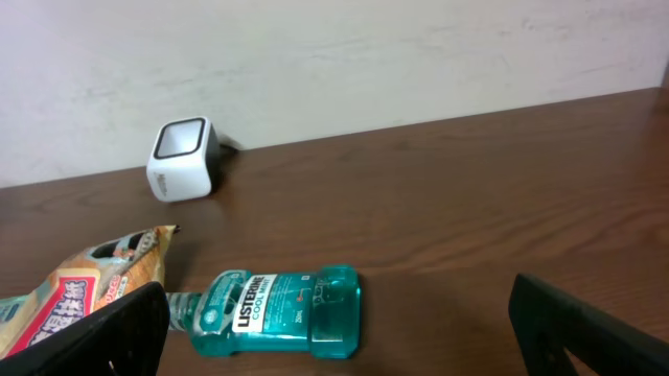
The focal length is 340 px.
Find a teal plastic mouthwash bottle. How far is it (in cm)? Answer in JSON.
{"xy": [291, 311], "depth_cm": 25.1}
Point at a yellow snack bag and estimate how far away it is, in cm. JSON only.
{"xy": [119, 264], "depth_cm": 29.9}
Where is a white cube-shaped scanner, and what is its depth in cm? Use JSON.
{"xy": [184, 161], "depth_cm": 46.9}
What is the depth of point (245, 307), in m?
0.26
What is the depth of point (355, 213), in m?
0.40
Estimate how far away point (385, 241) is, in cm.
35.3
